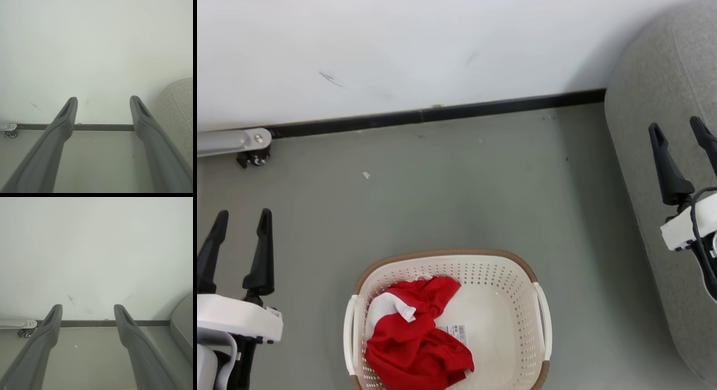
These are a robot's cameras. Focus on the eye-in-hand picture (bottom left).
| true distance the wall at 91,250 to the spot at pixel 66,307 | 10.9 inches |
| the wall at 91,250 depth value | 17.5 inches |
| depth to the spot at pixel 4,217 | 13.5 inches |
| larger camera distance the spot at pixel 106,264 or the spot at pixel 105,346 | the spot at pixel 105,346 |
